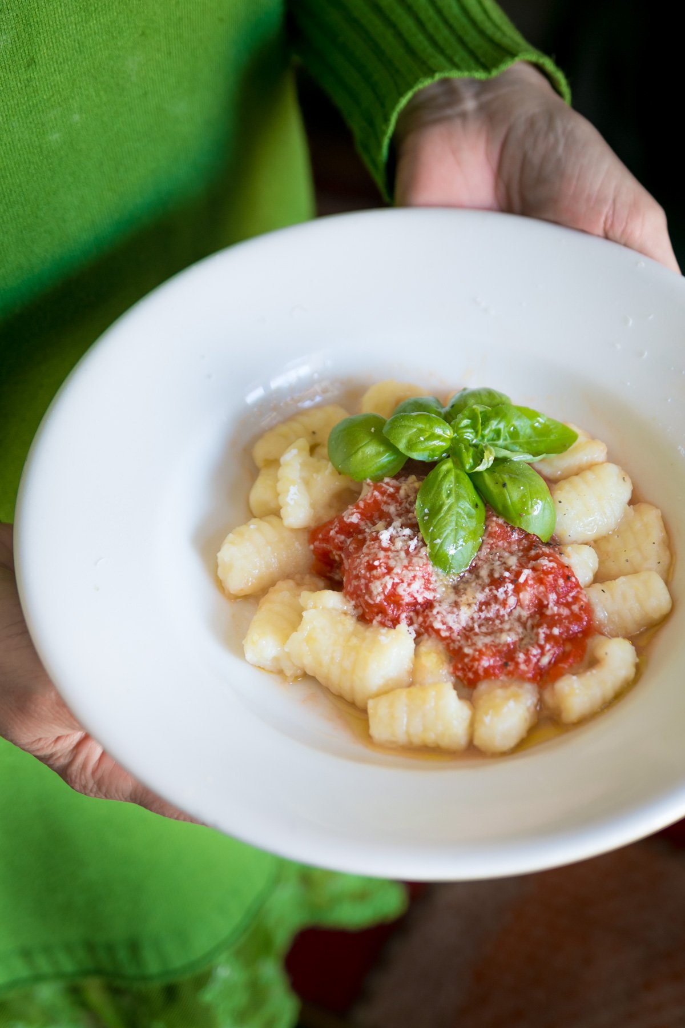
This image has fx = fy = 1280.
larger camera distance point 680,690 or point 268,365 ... Point 268,365
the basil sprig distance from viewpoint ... 42 cm
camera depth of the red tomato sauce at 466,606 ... 41 cm
